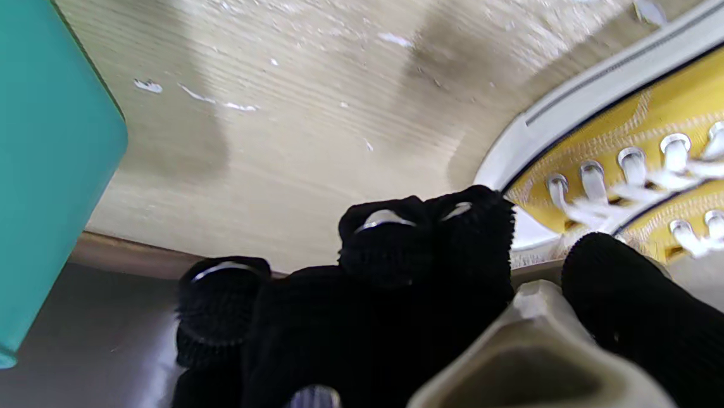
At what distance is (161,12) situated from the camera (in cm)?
17.1

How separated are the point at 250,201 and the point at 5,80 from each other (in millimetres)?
162

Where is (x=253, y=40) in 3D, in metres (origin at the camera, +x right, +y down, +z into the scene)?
(-0.054, -0.083, 0.177)

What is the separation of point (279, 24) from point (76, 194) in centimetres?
14.4

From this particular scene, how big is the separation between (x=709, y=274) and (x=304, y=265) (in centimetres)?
41.1

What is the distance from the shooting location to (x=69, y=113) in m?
0.181

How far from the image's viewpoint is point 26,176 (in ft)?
0.534

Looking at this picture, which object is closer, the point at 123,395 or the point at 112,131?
the point at 112,131

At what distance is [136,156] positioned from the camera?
10.09 inches

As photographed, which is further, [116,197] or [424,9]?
[116,197]

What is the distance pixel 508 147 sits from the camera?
0.633ft

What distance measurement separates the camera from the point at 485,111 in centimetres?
19.8

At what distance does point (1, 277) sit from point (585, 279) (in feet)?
0.768

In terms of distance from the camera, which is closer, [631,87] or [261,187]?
[631,87]

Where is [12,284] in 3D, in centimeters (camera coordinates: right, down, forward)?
(-16.1, 3.7, 16.5)

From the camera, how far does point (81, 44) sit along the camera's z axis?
0.188m

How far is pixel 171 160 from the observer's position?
25.6 centimetres
